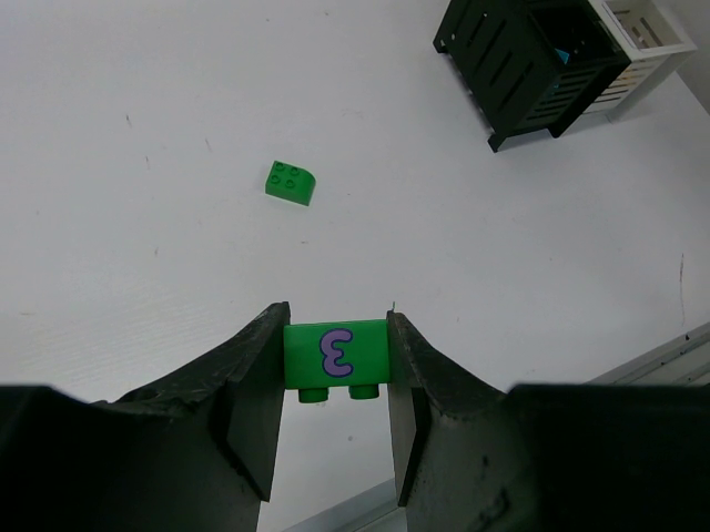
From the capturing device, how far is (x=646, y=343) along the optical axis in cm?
48.8

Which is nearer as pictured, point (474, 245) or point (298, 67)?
point (474, 245)

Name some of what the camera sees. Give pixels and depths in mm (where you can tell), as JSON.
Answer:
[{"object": "green brick", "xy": [336, 353]}, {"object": "containers", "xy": [521, 67], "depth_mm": 464}]

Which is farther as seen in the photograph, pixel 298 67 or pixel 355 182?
pixel 298 67

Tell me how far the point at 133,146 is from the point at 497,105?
410 mm

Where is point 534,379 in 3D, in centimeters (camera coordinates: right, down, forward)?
(18.4, 11.2, 44.5)

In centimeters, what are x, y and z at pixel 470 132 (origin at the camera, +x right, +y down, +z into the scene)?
(14.7, -17.4, 54.9)

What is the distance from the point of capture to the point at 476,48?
51.9 cm

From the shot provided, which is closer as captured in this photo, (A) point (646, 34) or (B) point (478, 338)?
(B) point (478, 338)

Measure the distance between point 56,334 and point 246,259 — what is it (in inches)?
6.87

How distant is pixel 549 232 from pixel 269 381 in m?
0.504

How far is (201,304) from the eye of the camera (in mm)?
405

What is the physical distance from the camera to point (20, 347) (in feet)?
1.188

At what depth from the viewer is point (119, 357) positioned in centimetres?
37.5

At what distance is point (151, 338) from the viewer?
386 millimetres

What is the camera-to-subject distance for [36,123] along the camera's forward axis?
17.21 inches

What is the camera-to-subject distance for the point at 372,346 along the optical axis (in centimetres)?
12.7

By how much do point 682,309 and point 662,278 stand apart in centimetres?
4.2
